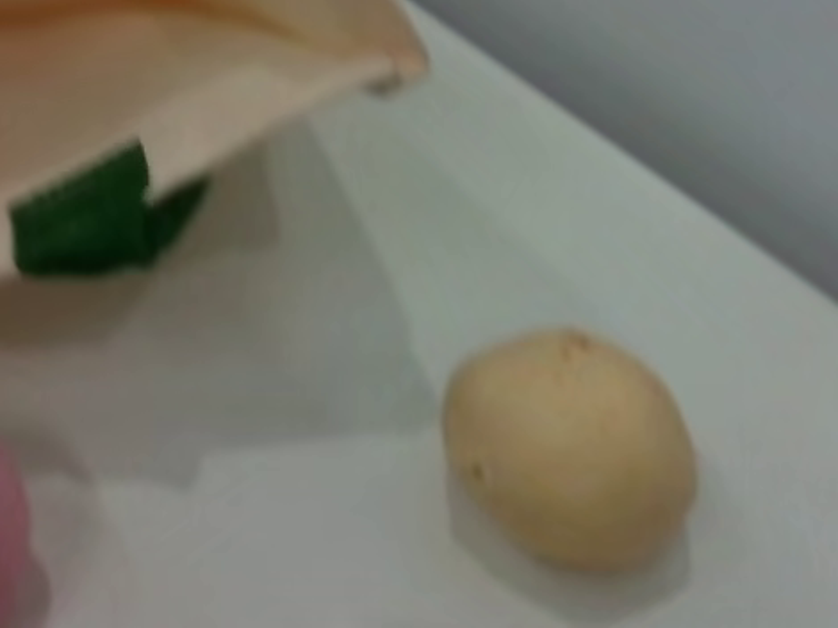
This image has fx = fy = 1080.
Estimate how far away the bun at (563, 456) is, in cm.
28.7
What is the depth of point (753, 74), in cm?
42.1
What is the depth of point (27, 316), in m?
0.359
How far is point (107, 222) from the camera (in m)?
0.296
